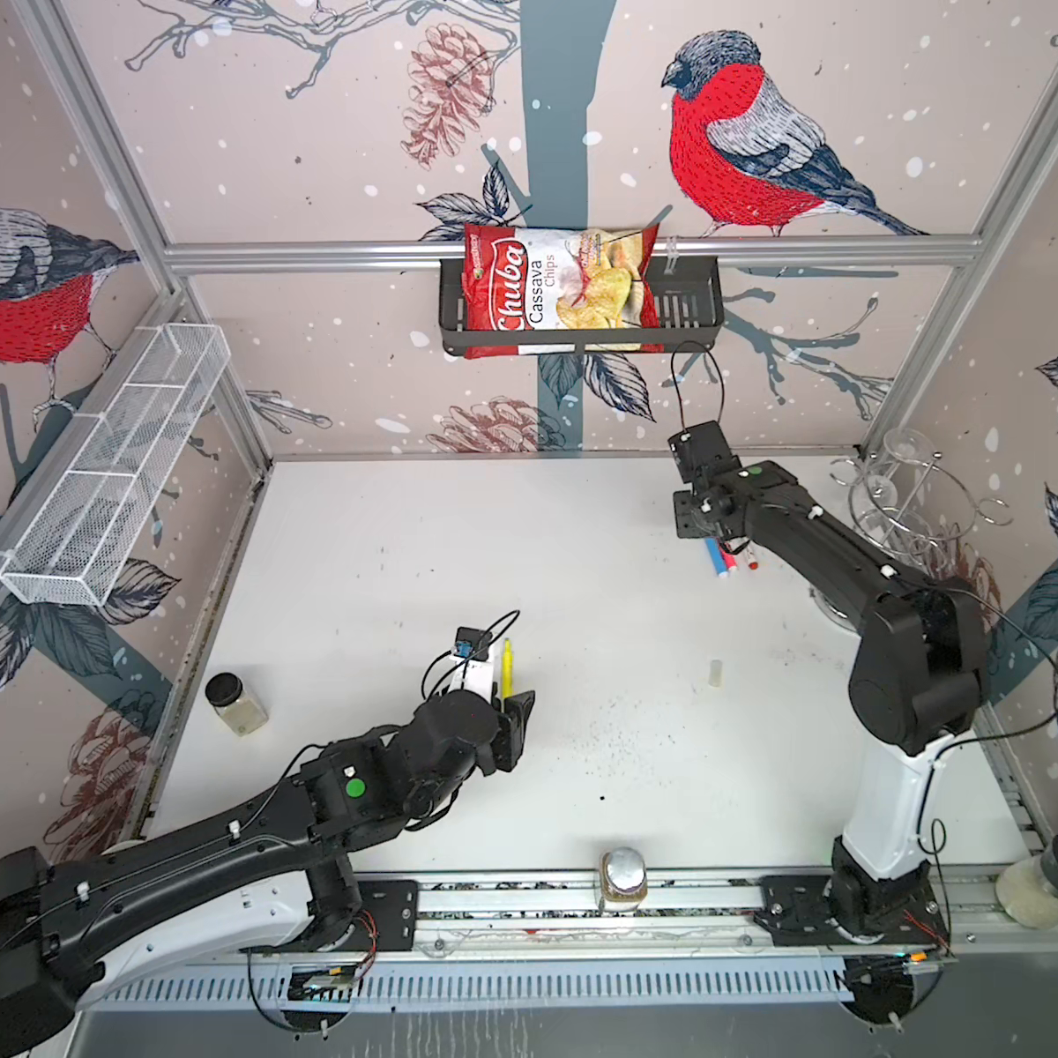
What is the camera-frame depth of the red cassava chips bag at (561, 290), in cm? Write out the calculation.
Physical size ~ 16.5 cm
Edges: (559, 227), (563, 352)
Size in the image = sqrt((563 - 559)**2 + (352 - 227)**2) = 125 px
Focal length ~ 640 px
Distance from the camera = focal length * physical size / size in the image = 640 * 16.5 / 125 = 84.5 cm
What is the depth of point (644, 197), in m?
0.92
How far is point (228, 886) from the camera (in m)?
0.48
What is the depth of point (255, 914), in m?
0.58
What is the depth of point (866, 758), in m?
0.60
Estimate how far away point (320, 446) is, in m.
1.26
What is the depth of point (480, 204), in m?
0.93
